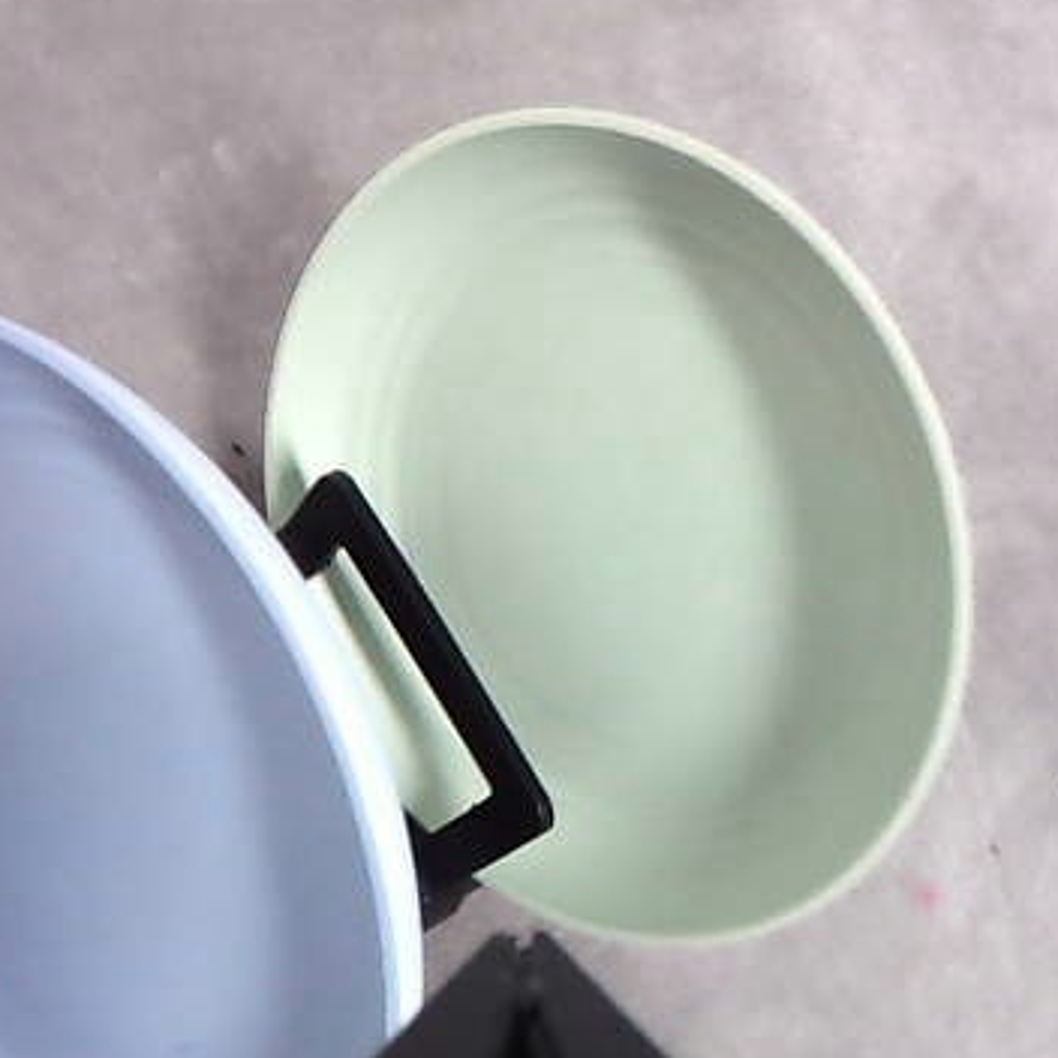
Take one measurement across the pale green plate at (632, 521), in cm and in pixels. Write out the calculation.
Actual size: about 19.1 cm
Edge pixels: (421, 145), (850, 880)
Apparent size = sqrt((850 - 421)^2 + (880 - 145)^2) = 851 px
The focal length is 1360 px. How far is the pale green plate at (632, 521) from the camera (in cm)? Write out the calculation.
Distance from the camera = focal length * actual size / apparent size = 1360 * 19.1 / 851 = 30.5 cm
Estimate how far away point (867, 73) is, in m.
0.62
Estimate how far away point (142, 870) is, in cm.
26.5
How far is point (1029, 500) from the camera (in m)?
0.56
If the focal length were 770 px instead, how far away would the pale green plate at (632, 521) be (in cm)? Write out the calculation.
Distance from the camera = focal length * actual size / apparent size = 770 * 19.1 / 851 = 17.3 cm
